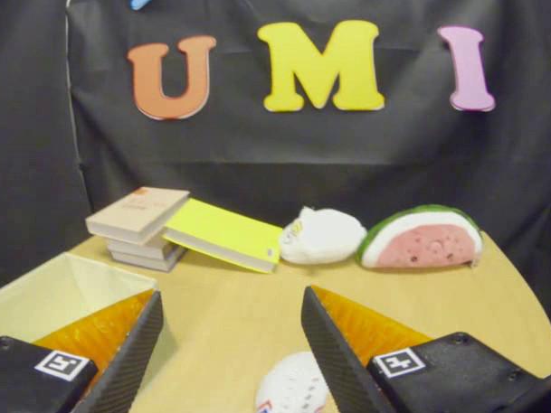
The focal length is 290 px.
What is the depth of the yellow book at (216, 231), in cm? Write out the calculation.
Physical size ≈ 25.6 cm
Endpoints: (172, 217), (278, 252)
Size in pixels = √((278 - 172)² + (252 - 217)²) = 112 px
Depth = focal length · physical size / size in pixels = 290 · 25.6 / 112 = 66.3 cm
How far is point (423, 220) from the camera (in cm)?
50.7
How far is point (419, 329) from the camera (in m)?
0.331
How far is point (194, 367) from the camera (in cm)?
33.6
